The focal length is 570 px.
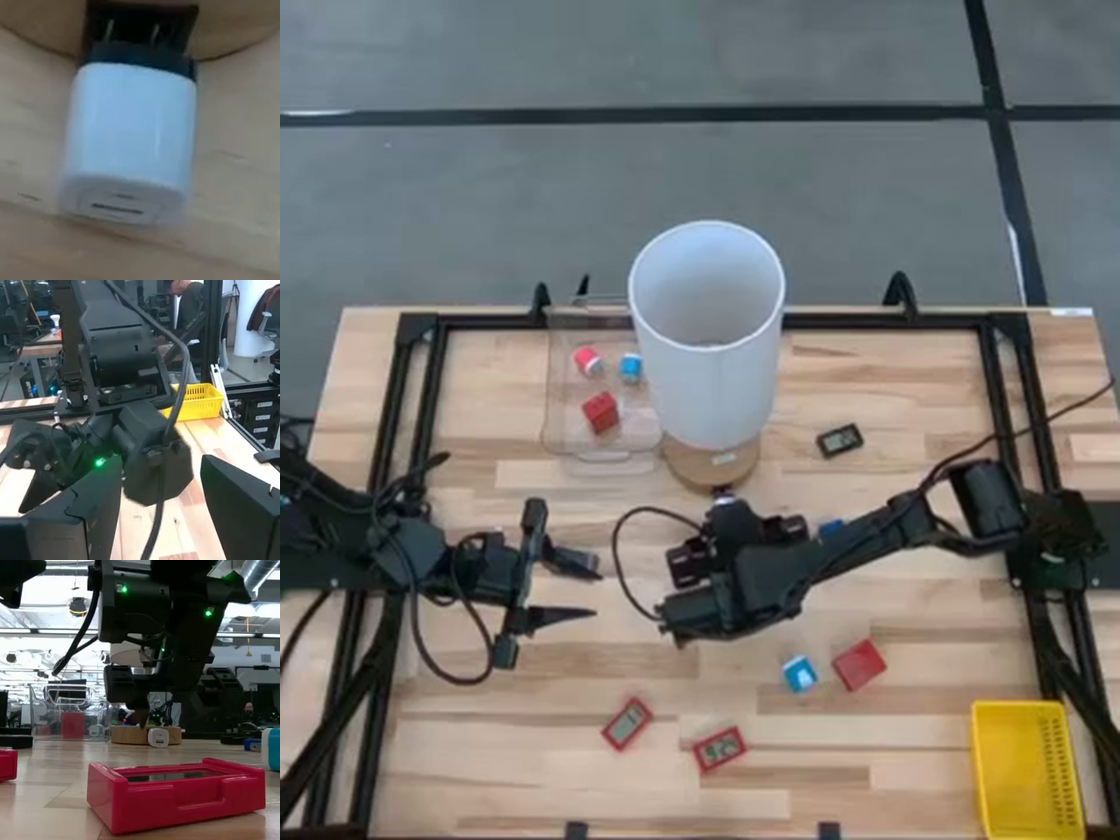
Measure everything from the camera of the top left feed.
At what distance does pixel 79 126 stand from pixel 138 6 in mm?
36

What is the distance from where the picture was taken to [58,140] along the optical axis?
155mm

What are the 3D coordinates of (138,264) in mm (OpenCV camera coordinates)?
(-1, 31, 144)

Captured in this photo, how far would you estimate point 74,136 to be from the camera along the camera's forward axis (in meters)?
0.13

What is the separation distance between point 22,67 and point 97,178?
0.179ft

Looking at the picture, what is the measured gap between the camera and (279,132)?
0.17m

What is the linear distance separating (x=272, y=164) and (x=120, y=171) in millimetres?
55

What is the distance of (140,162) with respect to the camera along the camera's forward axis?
4.93 inches

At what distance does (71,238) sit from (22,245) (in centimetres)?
1.2

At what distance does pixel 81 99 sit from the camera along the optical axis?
0.13 metres

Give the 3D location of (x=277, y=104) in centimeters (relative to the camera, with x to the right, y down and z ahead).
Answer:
(3.9, -1.0, 17.1)

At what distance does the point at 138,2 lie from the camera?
0.464 feet

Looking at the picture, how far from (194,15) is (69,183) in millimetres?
53

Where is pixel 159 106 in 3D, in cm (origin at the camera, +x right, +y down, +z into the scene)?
(0.4, -0.8, 13.1)

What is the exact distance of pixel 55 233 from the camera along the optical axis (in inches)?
5.66

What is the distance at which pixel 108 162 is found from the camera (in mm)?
124

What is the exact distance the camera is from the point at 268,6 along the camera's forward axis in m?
0.16

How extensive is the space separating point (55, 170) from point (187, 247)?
39 millimetres
